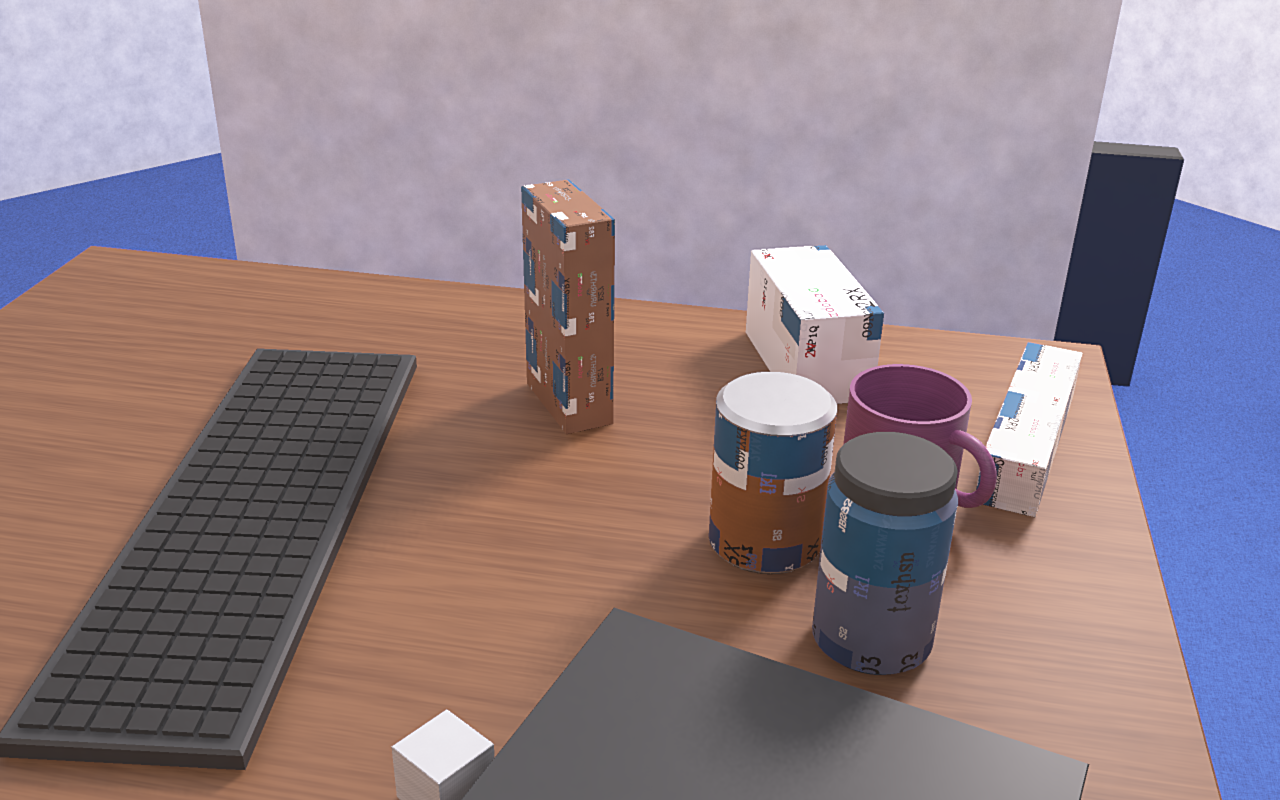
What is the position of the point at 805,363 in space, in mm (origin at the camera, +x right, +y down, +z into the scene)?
(126, -28, 969)

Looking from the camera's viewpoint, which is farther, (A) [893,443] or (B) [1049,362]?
(B) [1049,362]

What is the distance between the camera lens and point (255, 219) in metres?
1.521

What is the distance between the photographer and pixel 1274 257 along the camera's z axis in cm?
349.6

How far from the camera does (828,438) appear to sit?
0.770m

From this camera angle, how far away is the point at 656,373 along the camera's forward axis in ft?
3.387

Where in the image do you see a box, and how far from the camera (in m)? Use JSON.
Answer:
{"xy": [812, 317], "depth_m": 0.952}

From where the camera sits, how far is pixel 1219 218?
3738 millimetres

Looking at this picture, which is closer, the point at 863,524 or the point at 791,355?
the point at 863,524

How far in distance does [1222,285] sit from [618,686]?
311.0 centimetres

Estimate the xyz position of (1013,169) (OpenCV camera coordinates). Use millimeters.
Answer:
(387, -239, 1322)

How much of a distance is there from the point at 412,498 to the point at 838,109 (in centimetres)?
68.7

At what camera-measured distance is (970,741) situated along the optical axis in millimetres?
630

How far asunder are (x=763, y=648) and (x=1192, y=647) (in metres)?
1.602

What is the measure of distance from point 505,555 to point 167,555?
207mm

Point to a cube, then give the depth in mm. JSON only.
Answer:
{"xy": [440, 760], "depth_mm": 619}

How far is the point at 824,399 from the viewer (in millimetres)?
780

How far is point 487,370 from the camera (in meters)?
1.031
